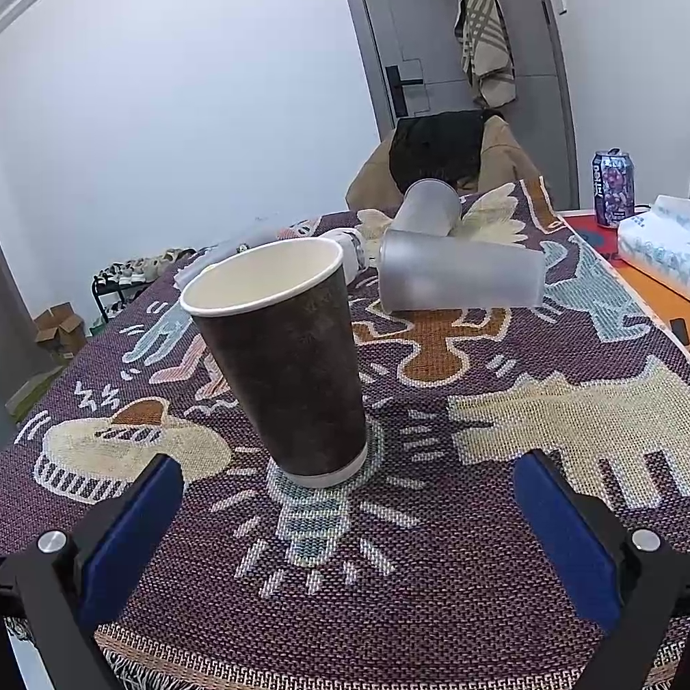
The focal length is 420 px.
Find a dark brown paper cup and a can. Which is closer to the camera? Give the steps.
Dark brown paper cup: at (269, 310), depth ≈ 17.6 cm
Can: at (614, 171), depth ≈ 46.9 cm
Depths: 17.6 < 46.9
Closer to the camera: dark brown paper cup
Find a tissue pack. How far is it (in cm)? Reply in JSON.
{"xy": [675, 242], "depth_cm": 32.9}
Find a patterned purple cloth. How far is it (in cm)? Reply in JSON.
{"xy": [379, 606], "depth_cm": 17.1}
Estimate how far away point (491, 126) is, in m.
0.927
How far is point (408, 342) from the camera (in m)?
0.368
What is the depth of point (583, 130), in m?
1.446
